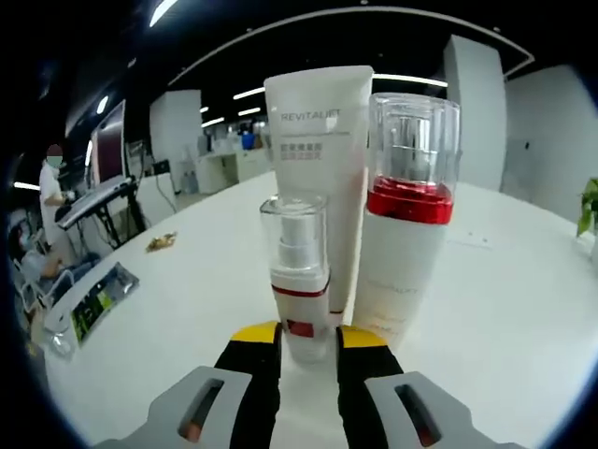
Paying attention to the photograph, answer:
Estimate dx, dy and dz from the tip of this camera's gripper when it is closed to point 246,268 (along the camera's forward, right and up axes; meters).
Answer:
(0.112, -0.094, 0.011)

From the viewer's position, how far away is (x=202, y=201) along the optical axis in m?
0.520

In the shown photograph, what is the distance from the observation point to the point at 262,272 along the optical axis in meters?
0.233

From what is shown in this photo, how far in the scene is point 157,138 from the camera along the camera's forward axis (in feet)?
9.570

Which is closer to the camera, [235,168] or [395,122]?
[395,122]

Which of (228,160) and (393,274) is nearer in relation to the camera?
(393,274)

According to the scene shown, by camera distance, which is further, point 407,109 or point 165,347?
point 165,347

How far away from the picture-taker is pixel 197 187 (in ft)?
11.182

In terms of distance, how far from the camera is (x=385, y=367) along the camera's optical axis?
6.2 cm

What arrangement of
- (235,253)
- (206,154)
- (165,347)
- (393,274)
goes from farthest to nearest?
1. (206,154)
2. (235,253)
3. (165,347)
4. (393,274)

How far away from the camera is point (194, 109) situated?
3361 mm

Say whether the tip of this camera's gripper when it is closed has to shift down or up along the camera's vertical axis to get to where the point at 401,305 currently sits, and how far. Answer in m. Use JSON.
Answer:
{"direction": "up", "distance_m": 0.020}

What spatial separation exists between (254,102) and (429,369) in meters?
5.252

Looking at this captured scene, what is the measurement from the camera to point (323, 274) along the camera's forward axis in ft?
0.275

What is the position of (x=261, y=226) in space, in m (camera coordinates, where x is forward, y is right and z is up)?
(0.345, -0.089, 0.013)

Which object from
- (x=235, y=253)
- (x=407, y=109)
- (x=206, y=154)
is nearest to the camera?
(x=407, y=109)

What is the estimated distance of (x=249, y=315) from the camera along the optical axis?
0.174 meters

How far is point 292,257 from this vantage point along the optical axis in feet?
0.266

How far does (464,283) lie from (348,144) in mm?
224

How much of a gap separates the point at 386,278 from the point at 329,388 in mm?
97

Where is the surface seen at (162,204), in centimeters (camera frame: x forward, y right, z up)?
(156.3, -150.6, 30.0)

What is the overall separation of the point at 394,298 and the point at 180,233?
1.308ft

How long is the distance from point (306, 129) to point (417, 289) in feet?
0.299

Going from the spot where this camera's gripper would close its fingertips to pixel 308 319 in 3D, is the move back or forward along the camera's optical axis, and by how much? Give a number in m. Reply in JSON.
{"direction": "back", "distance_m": 0.036}

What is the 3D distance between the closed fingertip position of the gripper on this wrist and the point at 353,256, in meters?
0.046

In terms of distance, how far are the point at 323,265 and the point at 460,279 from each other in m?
0.216

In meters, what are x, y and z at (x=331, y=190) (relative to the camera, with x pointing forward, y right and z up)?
(0.094, 0.010, 0.021)
